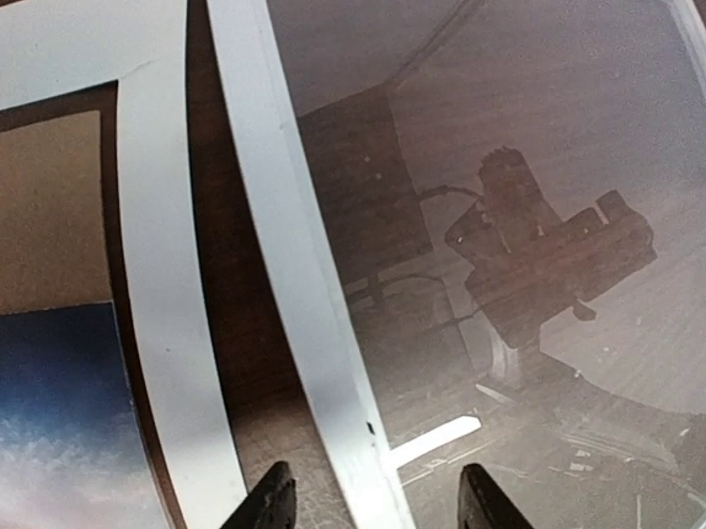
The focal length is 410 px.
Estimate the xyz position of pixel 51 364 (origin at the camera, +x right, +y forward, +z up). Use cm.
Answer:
(-10.0, 10.9, -3.2)

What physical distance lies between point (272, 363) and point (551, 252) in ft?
0.392

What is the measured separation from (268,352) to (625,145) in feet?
0.647

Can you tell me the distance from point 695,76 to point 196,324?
0.345 metres

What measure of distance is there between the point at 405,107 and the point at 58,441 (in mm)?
172

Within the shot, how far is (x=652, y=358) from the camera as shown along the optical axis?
17.7cm

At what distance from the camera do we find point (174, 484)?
0.388ft

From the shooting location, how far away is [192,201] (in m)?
0.126

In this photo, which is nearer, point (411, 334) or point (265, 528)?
point (265, 528)

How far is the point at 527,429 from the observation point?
15.4 cm

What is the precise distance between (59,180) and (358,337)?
4.55 inches

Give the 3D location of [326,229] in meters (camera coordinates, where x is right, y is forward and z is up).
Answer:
(-0.009, 0.137, 0.012)

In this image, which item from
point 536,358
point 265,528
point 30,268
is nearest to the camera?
point 265,528

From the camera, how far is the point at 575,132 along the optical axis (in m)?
0.168

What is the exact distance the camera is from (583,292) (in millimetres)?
164

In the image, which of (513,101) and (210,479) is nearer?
(210,479)

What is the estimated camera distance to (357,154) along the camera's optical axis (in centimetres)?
14.1

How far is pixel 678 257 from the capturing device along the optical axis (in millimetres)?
186

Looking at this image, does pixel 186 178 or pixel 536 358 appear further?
pixel 536 358

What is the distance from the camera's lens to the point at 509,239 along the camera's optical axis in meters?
0.155

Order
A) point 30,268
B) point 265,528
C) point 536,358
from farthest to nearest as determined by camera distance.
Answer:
point 536,358 → point 30,268 → point 265,528

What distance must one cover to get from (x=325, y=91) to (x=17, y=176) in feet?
0.373

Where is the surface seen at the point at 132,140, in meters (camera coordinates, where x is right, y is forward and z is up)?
(-0.073, 0.120, 0.041)
